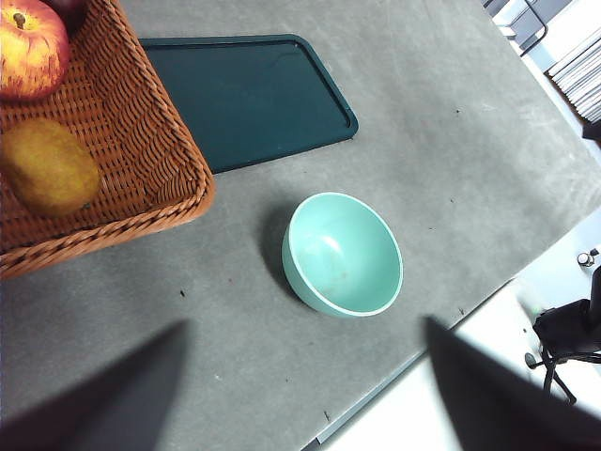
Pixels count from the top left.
Operator: Moving forward 200mm along where it's aimed, does the hand stay short of the plate located at (x=248, y=94)?
Robot: Yes.
Operator: Tell me the end-effector-frame translation to the red-and-yellow apple located at (x=32, y=47). I need it in millimeters. Roughly is fine.
Robot: Left by 194mm; up by 84mm; forward by 219mm.
Operator: how much do we translate the arm in the plane normal to the approach direction to target the wicker basket located at (x=140, y=149)
I need it in millimeters. Roughly is fine.
Robot: Left by 141mm; up by 5mm.
Operator: how far are the fingertips from the yellow-brown fruit located at (x=47, y=170), in millimeters? Roughly is fine.
Robot: 246mm.
Operator: For pointing straight at the plate located at (x=248, y=94), is the needed shift up or down in the camera frame?
Robot: Up.
